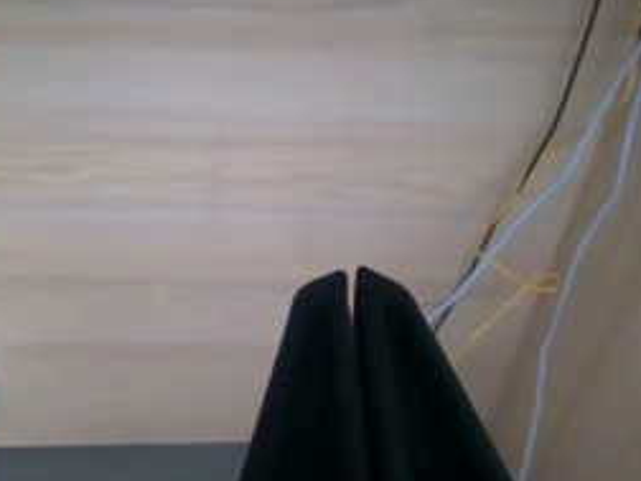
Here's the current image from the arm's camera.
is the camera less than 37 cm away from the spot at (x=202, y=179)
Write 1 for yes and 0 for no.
0
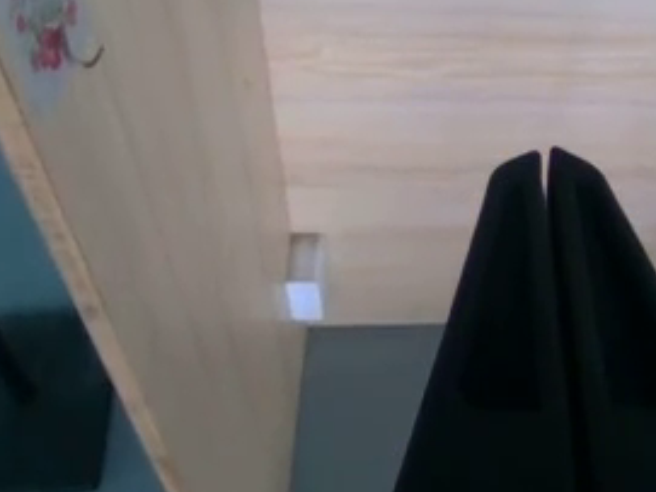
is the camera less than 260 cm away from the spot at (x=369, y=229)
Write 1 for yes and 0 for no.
1
